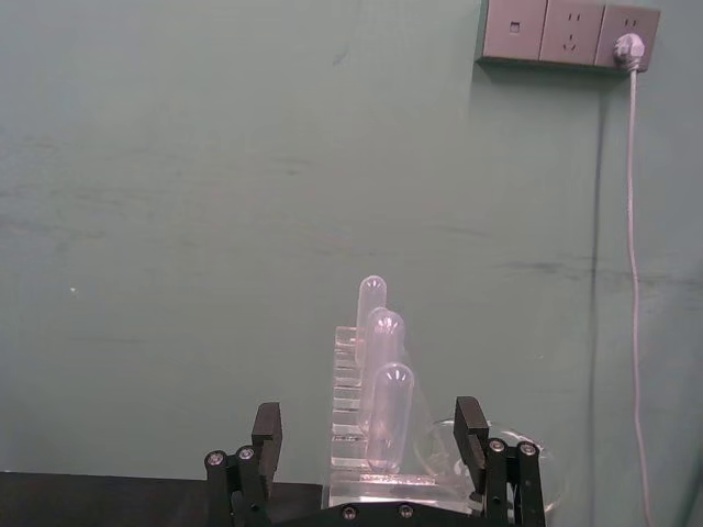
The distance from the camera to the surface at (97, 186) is 68.0 cm.
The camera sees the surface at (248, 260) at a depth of 70.8 cm.
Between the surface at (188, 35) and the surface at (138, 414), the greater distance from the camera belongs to the surface at (138, 414).
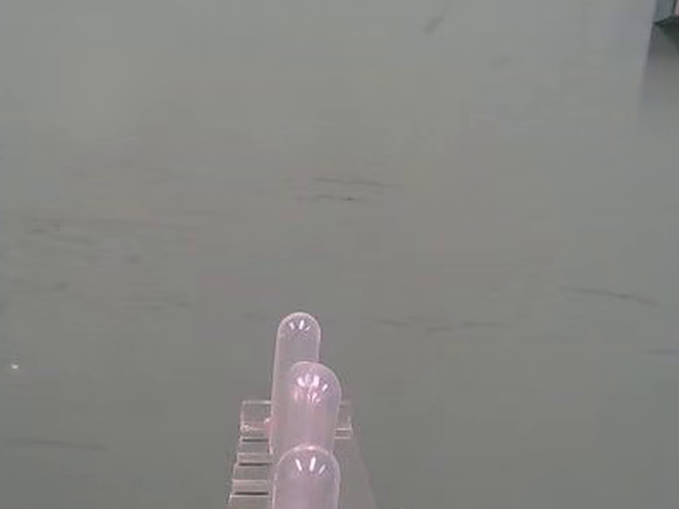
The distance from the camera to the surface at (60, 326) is 71.1 cm.
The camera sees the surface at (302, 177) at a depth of 69.1 cm.
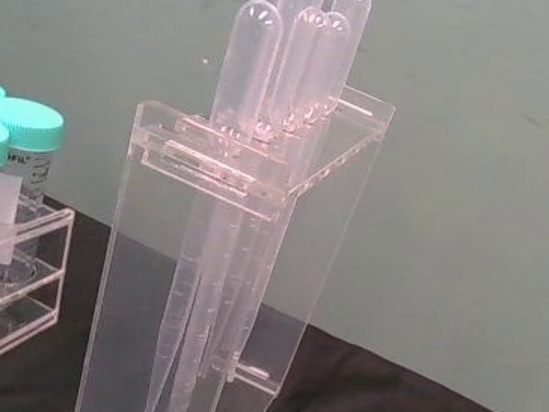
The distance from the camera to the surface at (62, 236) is 34.9 cm.
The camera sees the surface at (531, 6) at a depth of 63.0 cm.
